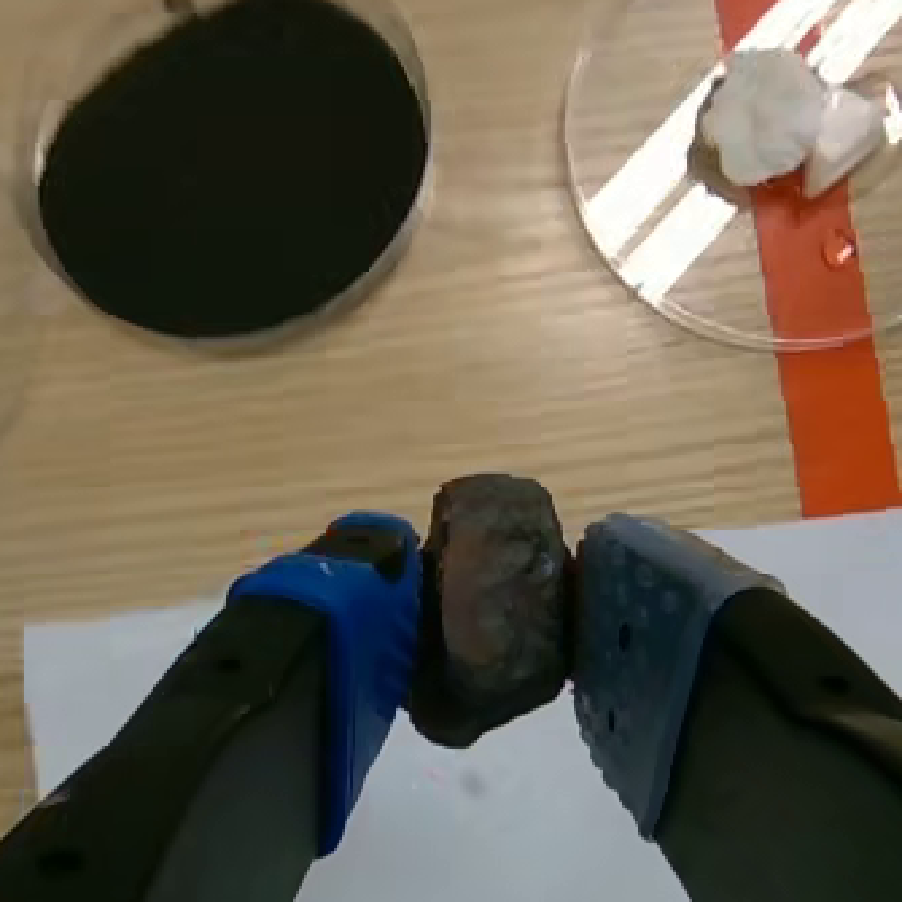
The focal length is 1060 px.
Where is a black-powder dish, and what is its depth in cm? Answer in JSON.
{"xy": [235, 173], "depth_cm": 22.4}
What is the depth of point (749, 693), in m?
0.102
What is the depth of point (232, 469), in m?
0.223
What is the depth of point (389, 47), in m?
0.224
